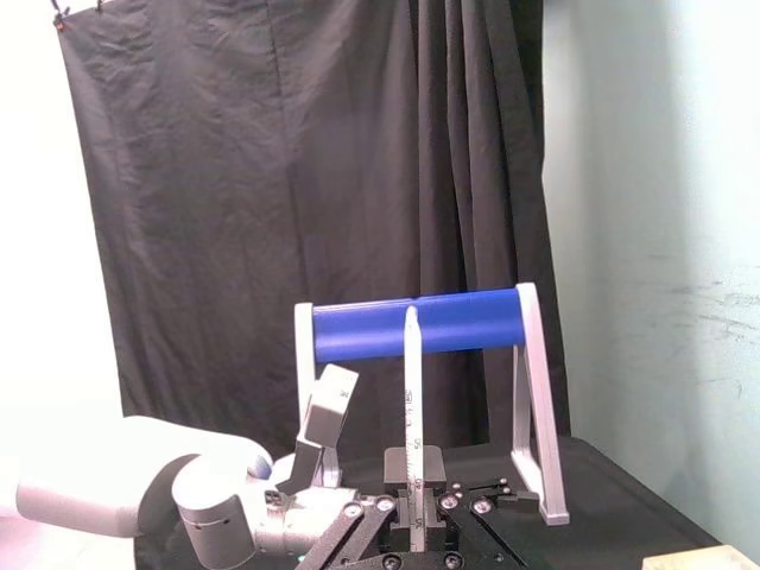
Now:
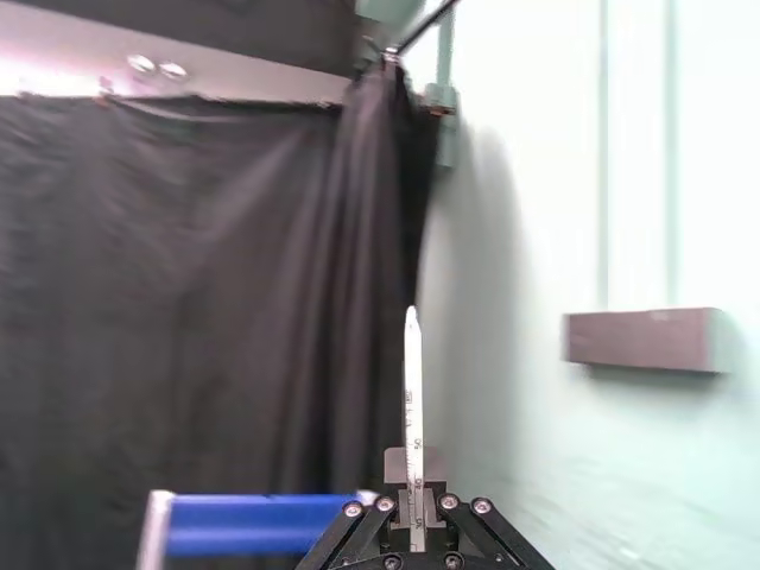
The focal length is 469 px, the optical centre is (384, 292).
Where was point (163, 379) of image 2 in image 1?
[289, 255]
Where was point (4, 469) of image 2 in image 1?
[178, 355]
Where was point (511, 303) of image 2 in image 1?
[668, 75]
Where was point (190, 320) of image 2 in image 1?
[302, 192]
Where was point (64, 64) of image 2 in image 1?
out of view
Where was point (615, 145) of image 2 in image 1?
out of view
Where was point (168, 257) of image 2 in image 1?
[267, 132]
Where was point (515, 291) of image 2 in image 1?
[674, 56]
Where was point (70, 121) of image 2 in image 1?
[147, 17]
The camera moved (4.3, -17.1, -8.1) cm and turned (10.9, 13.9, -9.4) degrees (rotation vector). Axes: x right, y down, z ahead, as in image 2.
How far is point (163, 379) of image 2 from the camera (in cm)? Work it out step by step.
Same point in image 1: (289, 255)
Lens distortion: small
Without the rotation = (289, 255) rotated by (-10.9, -13.9, 9.4) degrees = (163, 319)
Disparity in y = 319 − 379 = -60 px
Pixels from centre = 319 − 292 = 27 px
Depth = (focal length × move down − pixels from centre × move ahead) / disparity = (469 × (-17.1) − 27 × (-8.1)) / (-60) = (-8019.9 − (-218.7)) / (-60) = -7801.2 / (-60) = 130.0 cm
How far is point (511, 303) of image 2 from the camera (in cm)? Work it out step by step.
Same point in image 1: (668, 75)
Lens distortion: small
Without the rotation = (668, 75) rotated by (-10.9, -13.9, 9.4) degrees = (539, 224)
Disparity in y = 224 − 303 = -79 px
Pixels from centre = 224 − 292 = -68 px
Depth = (focal length × move down − pixels from centre × move ahead) / disparity = (469 × (-17.1) − (-68) × (-8.1)) / (-79) = (-8019.9 − 550.8) / (-79) = -8570.7 / (-79) = 108.5 cm
